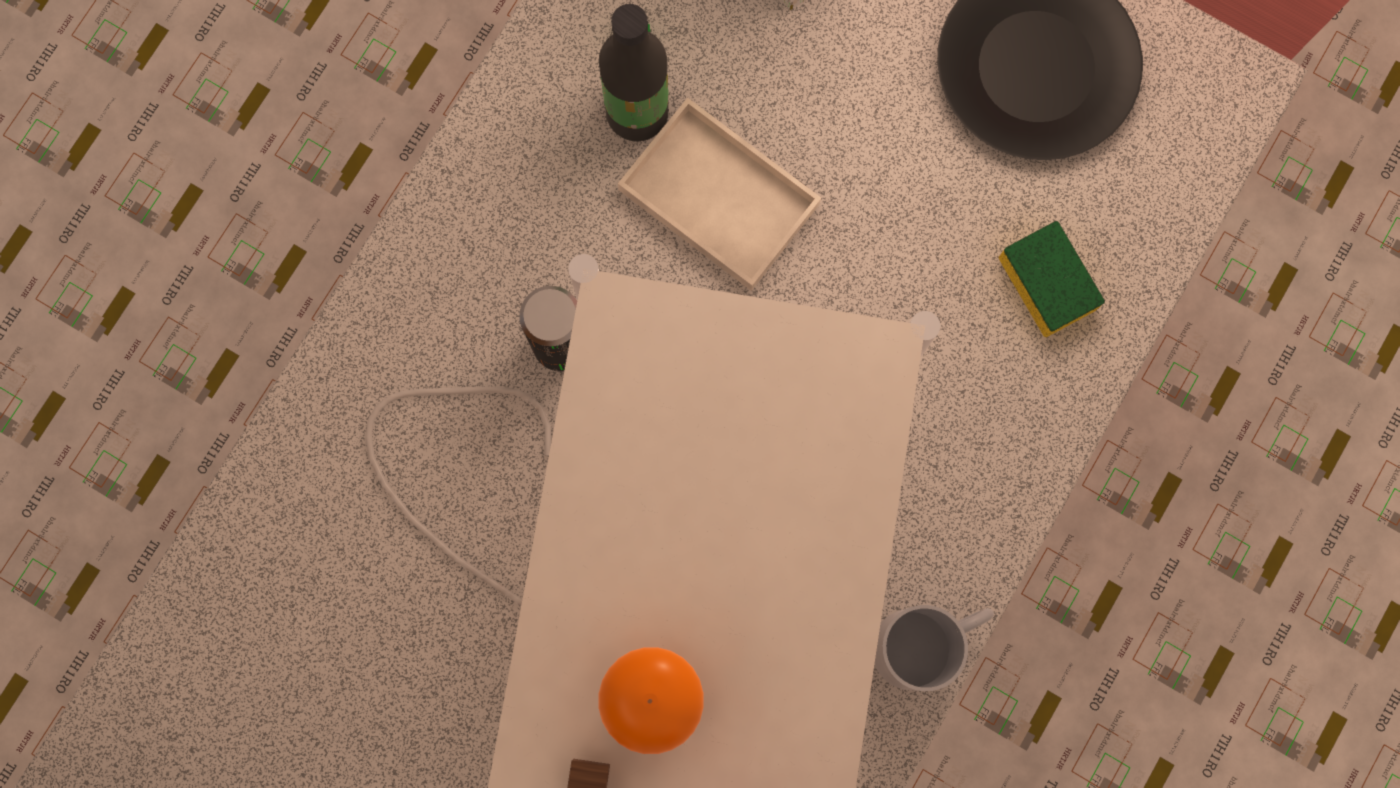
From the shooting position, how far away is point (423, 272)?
1.629 metres

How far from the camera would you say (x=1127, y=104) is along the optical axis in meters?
1.642

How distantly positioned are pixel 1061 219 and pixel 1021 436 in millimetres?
211

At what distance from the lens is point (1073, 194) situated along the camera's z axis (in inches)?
64.80

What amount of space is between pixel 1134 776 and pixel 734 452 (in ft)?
4.623

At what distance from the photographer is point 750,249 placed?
64.24 inches

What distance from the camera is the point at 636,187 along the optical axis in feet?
5.382

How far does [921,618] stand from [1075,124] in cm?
48.9

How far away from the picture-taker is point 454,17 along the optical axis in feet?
8.033

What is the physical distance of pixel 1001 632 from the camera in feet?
7.601

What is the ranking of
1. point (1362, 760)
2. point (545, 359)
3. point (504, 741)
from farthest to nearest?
point (1362, 760), point (545, 359), point (504, 741)

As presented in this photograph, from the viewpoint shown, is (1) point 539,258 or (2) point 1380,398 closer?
(1) point 539,258

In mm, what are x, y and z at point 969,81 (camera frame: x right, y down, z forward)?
(256, -297, 1653)

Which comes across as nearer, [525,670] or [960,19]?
[525,670]

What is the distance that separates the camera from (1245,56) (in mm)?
1669

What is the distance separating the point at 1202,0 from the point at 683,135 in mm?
643

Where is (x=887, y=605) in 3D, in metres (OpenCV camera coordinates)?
(0.171, 0.192, 1.583)

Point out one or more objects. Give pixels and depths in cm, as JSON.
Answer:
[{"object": "can", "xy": [549, 324], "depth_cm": 148.5}, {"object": "plate", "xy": [1040, 73], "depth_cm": 166.1}]
